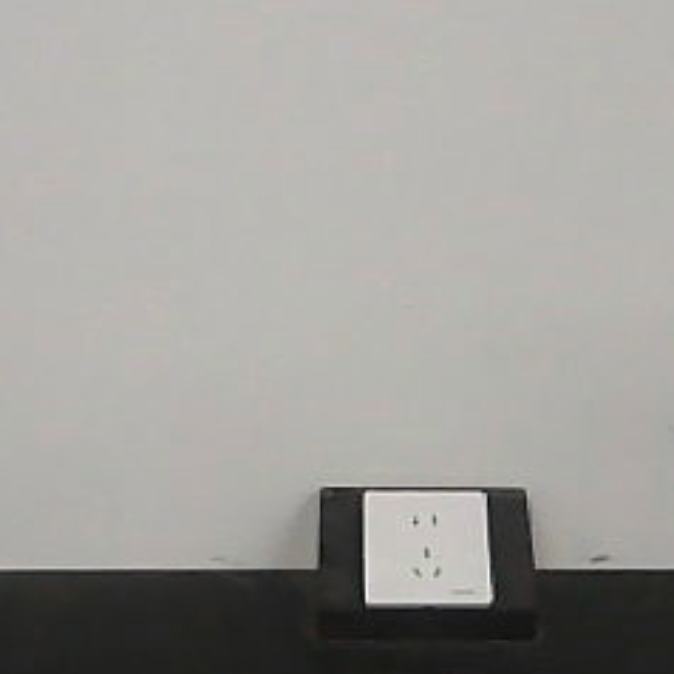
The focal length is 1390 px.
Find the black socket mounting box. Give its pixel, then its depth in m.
(344, 610), 0.921 m
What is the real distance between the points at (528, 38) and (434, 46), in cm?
5.7
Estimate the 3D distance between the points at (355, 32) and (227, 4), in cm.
7.9
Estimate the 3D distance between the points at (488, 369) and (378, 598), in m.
0.17
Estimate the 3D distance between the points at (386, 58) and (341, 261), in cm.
13.4
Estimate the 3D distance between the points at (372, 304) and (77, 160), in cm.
21.1
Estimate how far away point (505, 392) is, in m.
0.95
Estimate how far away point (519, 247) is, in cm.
90.7
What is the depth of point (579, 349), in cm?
93.9
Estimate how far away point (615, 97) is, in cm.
87.2
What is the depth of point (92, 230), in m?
0.90
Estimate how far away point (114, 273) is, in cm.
91.2
